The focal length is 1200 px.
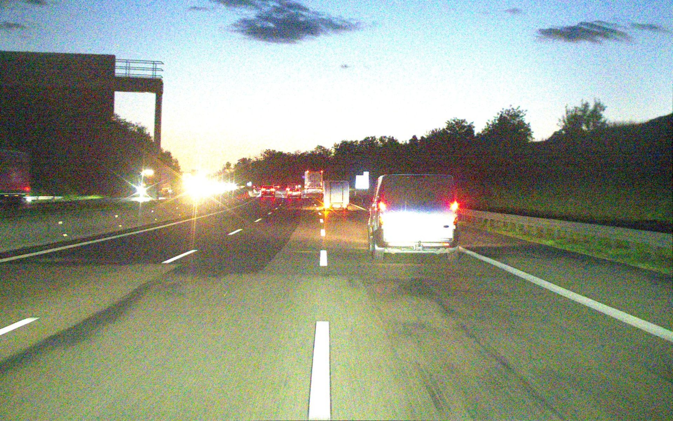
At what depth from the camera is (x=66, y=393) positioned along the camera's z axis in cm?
922

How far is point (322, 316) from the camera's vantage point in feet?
49.8

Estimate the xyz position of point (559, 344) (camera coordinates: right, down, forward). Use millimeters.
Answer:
(2342, 1425, 12459)

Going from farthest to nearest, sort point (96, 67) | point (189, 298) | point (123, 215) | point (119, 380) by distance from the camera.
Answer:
point (96, 67) > point (123, 215) > point (189, 298) > point (119, 380)

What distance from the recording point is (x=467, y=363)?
36.3 ft

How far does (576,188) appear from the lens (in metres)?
62.4

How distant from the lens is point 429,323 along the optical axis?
14.5m

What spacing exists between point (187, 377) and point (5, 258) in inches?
685

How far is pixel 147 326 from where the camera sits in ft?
45.3

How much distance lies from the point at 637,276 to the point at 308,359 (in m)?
13.0

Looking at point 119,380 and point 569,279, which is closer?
point 119,380

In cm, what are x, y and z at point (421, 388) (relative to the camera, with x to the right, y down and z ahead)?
(70, 145, 959)

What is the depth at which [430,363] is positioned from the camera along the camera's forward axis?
11037mm

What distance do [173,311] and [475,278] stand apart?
26.7 feet

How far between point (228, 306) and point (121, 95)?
54.2m

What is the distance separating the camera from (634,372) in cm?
1071

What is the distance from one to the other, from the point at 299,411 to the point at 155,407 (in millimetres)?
1067

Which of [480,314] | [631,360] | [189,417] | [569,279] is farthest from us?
[569,279]

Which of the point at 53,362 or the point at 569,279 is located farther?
the point at 569,279

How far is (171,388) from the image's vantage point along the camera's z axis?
941 centimetres

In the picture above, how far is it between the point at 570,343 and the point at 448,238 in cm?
1276

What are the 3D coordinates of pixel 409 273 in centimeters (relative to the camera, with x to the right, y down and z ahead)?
(147, 130, 2344)

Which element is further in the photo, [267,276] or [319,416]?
[267,276]
